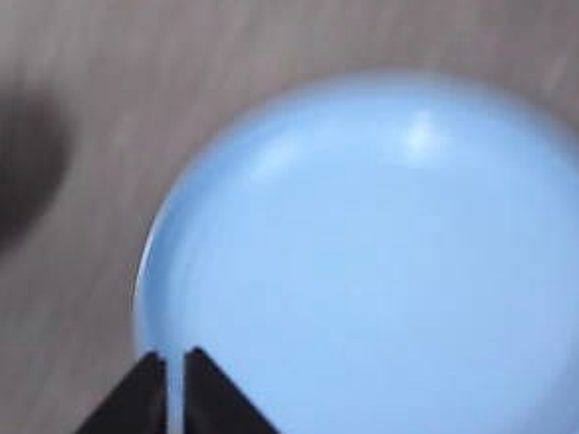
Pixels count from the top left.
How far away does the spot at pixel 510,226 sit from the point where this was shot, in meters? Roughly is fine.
I'd say 0.40 m.
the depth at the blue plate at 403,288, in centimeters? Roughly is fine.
It's about 40 cm away.
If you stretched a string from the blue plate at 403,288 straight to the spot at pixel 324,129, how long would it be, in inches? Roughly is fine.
That's roughly 3 in.
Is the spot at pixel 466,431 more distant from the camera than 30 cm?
yep
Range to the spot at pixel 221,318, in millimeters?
Its depth is about 404 mm.
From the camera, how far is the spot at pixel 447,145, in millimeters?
422 mm, roughly.
